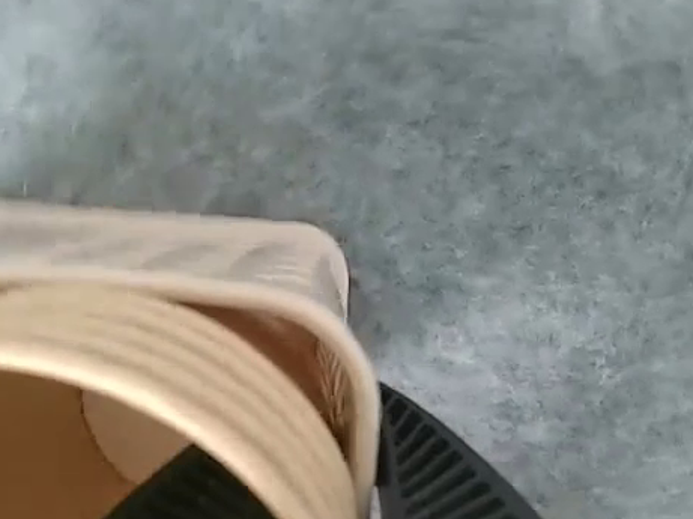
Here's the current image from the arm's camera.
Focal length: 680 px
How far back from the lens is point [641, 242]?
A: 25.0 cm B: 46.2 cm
A
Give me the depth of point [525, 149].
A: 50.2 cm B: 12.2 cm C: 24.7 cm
C
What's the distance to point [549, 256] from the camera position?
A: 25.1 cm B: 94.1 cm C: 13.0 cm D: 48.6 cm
A
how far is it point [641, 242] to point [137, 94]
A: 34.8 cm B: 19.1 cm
B
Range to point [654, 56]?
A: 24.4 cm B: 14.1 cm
A
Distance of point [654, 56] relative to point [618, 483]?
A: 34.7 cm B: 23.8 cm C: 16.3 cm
C
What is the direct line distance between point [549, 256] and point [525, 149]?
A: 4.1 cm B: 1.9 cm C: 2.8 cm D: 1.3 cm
A
